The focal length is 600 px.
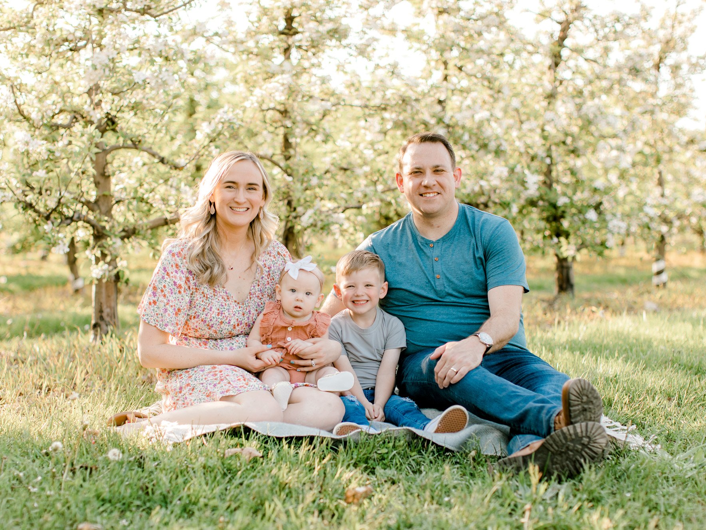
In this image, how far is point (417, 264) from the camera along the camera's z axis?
3.80m

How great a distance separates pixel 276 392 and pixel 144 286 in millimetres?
10251

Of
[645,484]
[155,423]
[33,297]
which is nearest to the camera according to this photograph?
[645,484]

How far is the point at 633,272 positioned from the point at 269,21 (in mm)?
15017

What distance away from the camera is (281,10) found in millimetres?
6234

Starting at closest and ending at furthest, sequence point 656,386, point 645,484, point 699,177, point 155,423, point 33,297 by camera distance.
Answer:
point 645,484
point 155,423
point 656,386
point 33,297
point 699,177

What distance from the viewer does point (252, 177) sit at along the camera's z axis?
350cm

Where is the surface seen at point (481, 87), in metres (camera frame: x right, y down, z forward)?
(1.74, -2.39, 8.08)

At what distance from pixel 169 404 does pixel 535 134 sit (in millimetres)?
7388

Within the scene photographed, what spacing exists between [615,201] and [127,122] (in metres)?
7.25

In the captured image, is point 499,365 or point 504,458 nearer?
point 504,458

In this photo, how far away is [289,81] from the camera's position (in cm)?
619

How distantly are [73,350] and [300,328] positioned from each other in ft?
9.18

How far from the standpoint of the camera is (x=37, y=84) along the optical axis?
529 cm

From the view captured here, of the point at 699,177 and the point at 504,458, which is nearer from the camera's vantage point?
the point at 504,458

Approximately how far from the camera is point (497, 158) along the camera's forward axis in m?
7.88

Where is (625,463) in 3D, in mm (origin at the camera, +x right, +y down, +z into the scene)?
(1260, 915, 2752)

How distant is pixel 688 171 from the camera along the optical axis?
15.6 m

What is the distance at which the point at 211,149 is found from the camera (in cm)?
598

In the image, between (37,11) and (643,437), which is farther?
(37,11)

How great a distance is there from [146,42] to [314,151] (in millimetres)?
2975

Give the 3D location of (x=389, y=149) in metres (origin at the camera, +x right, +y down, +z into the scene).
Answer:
(0.47, -1.47, 7.69)

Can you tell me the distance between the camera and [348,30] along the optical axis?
6.37 metres
